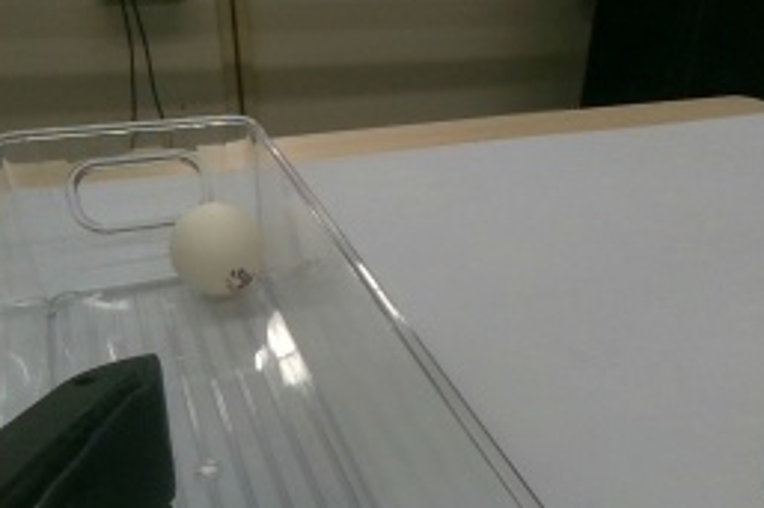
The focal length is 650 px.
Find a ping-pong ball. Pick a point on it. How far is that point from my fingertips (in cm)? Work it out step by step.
Where the fingertips would meet: at (459, 381), depth ≈ 11.4 cm
Ping-pong ball: at (212, 242), depth ≈ 27.7 cm
Ahead = object depth − fingertip depth = 27.7 − 11.4 = 16.3 cm
Right of the fingertips ≈ -9.2 cm
Down from the fingertips ≈ -4.9 cm
Total distance = √(ahead² + right² + down²) = √(16.3² + (-9.2)² + (-4.9)²) = 19.3 cm
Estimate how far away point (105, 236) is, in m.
0.280
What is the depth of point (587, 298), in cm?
31.4
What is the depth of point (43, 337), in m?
0.261
